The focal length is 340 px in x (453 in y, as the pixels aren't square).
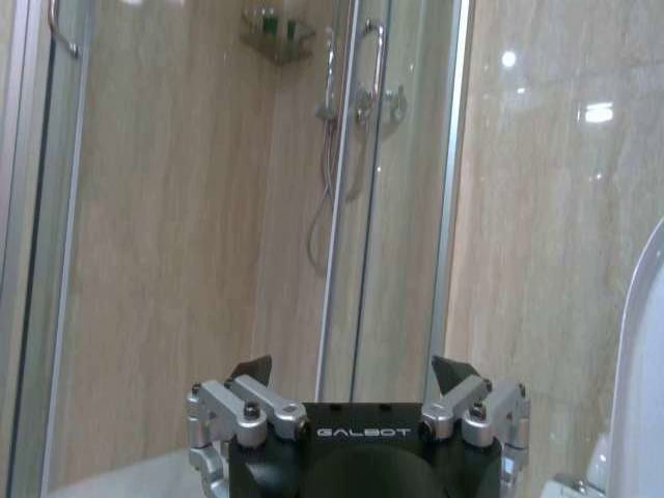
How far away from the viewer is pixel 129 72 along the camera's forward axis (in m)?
1.104

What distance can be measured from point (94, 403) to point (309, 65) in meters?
1.216

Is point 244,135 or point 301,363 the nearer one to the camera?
point 301,363

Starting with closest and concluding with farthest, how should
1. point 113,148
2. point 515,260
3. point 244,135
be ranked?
point 515,260 → point 113,148 → point 244,135

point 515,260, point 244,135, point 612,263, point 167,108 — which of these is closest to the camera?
point 612,263

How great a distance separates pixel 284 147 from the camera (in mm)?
1474

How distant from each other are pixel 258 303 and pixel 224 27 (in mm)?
855

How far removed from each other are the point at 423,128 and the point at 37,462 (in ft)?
3.591

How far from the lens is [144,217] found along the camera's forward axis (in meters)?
1.168

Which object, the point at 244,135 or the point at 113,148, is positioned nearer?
the point at 113,148

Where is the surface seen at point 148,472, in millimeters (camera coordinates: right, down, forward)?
(-672, 586, 1201)

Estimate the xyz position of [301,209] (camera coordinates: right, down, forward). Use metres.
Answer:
(-0.142, -0.137, 1.373)

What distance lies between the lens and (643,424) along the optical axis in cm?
49.1

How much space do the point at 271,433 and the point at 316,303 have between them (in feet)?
3.735

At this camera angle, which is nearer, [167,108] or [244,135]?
[167,108]

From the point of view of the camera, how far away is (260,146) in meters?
1.506

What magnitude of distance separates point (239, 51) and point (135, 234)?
69.2cm

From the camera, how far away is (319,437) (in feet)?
0.421

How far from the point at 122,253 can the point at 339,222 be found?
0.841m

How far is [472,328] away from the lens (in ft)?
3.025

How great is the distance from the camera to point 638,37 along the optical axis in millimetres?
729

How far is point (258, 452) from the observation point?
0.123m

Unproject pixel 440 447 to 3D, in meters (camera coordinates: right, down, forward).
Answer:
(0.039, 0.055, 0.128)
